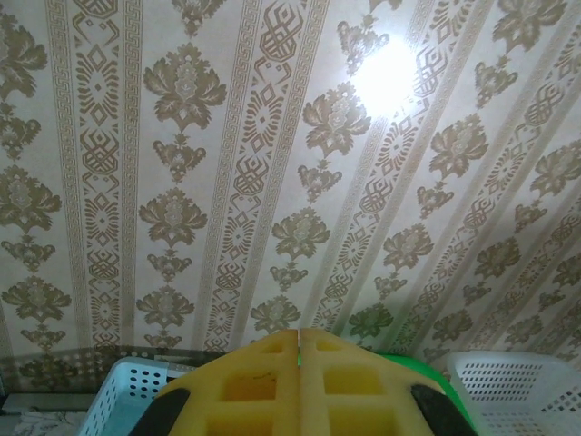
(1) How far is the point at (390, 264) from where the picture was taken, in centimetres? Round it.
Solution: around 46cm
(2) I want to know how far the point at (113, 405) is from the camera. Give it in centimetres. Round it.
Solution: around 45cm
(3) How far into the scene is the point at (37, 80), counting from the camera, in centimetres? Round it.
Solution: around 29cm
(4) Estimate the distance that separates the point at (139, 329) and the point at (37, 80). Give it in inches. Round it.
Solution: around 12in
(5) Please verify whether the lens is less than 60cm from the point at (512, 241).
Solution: yes
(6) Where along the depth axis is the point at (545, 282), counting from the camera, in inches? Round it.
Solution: around 21in
